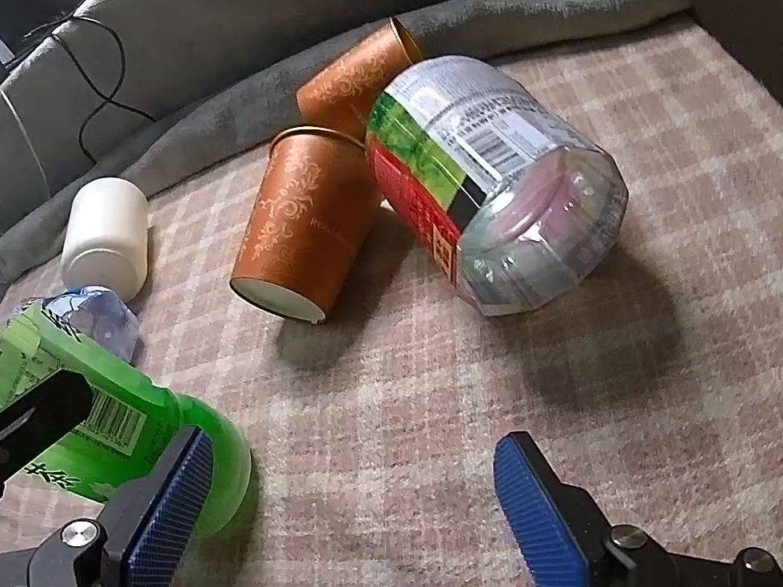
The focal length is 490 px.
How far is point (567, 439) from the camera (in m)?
0.166
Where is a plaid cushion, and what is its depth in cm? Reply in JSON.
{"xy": [752, 376], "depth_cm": 13.8}
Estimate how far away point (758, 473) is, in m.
0.121
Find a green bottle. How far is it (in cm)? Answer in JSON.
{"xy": [135, 416], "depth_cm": 16.7}
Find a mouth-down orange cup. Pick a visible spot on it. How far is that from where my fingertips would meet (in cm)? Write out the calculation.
Where the fingertips would meet: at (352, 445), depth ≈ 12.9 cm
Mouth-down orange cup: at (316, 203), depth ≈ 23.1 cm
Ahead = object depth - fingertip depth = 23.1 - 12.9 = 10.2 cm
Right of the fingertips ≈ -1.6 cm
Down from the fingertips ≈ -8.7 cm
Total distance = √(ahead² + right² + down²) = √(10.2² + (-1.6)² + (-8.7)²) = 13.5 cm
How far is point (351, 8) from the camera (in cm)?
34.7
